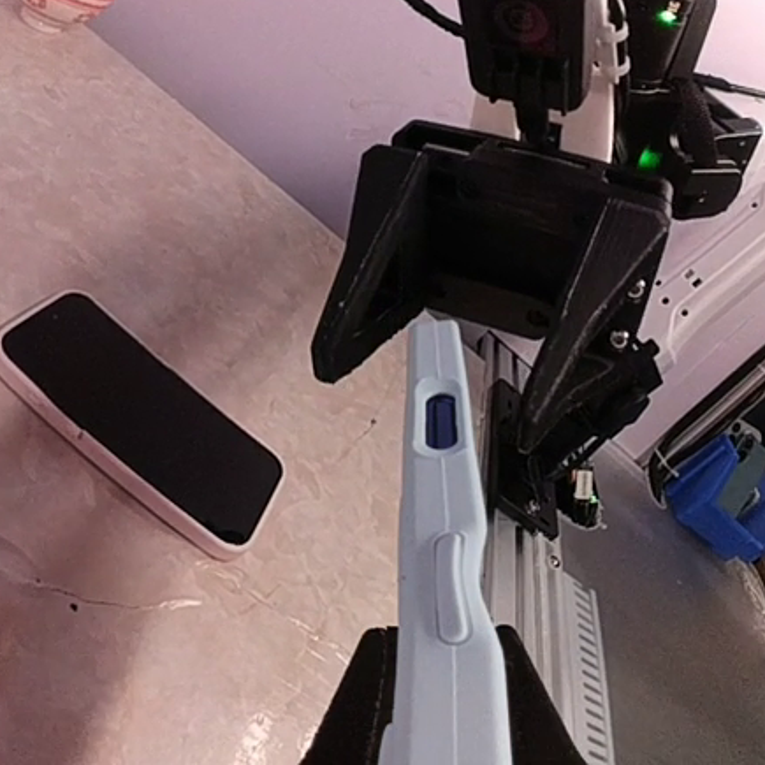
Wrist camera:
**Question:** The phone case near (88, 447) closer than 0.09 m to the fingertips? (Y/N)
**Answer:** N.

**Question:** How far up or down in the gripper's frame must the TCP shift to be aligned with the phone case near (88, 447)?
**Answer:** Down by 0.056 m.

